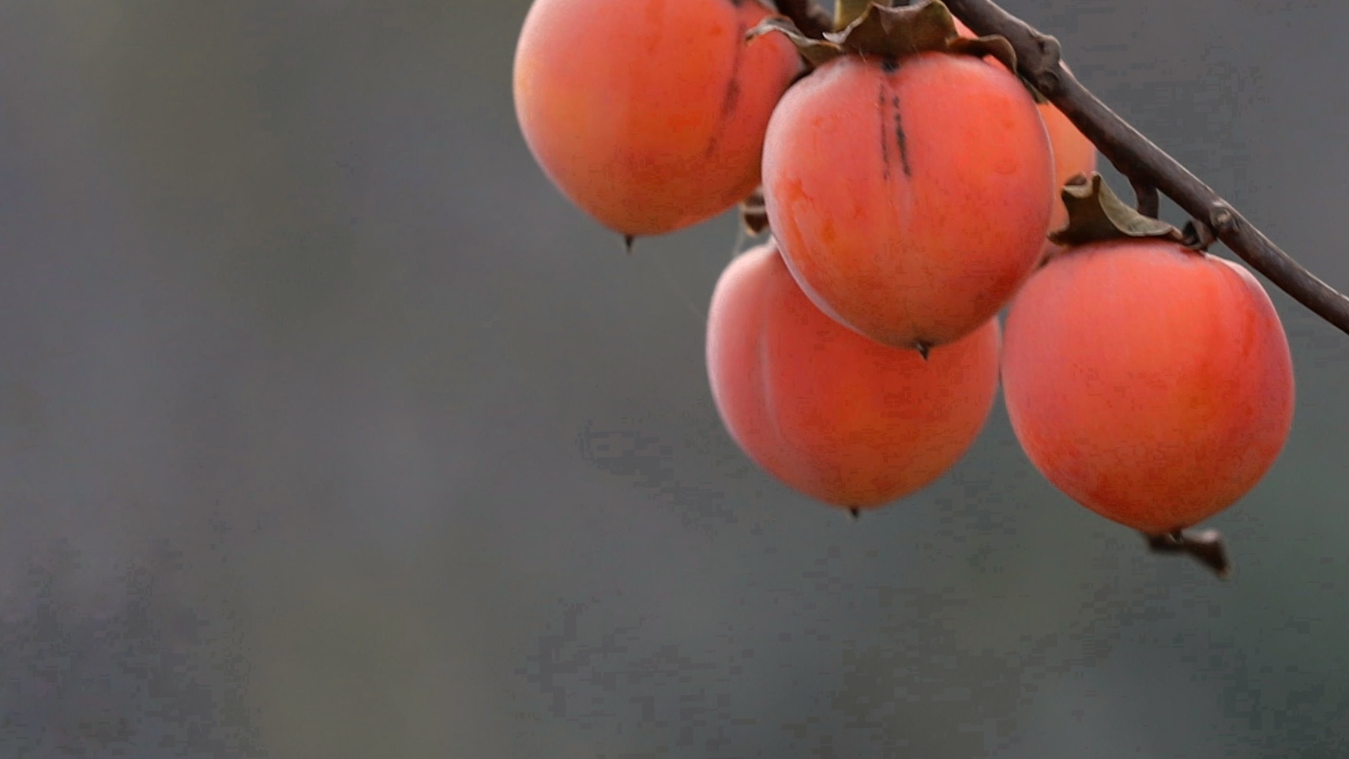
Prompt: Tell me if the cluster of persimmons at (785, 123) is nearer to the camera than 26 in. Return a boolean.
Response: true

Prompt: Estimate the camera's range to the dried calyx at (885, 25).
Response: 47.6 cm

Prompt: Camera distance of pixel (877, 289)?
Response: 48.0 cm

